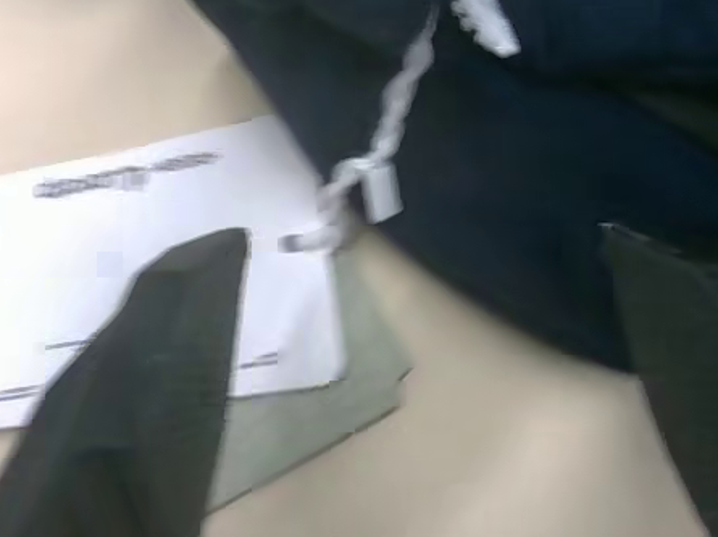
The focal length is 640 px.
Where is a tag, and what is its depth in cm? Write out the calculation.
Position in the image: (381, 195)
Opposite edges: (376, 165), (386, 219)
Span in the image = √((386 − 376)² + (219 − 165)²) = 55 px
Actual span ≈ 1.1 cm
Depth = focal length × actual span ÷ span in the image = 640 × 1.1 ÷ 55 = 12.8 cm
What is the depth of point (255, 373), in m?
0.122
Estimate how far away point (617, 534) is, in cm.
10.4
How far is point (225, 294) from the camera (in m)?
0.090
